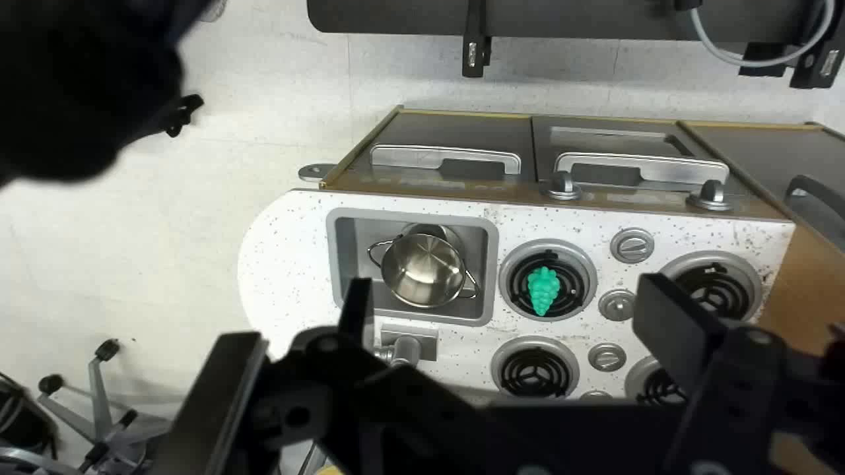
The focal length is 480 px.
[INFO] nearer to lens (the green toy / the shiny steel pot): green toy
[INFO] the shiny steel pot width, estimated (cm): 13
